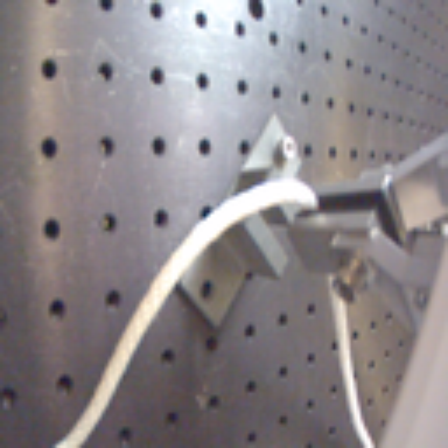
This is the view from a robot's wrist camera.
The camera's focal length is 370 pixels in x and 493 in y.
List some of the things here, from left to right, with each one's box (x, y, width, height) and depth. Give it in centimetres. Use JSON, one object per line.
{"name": "perforated metal panel", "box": [0, 0, 448, 448], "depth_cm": 14.6}
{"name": "metal mounting bracket", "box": [178, 116, 123, 210], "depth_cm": 17.1}

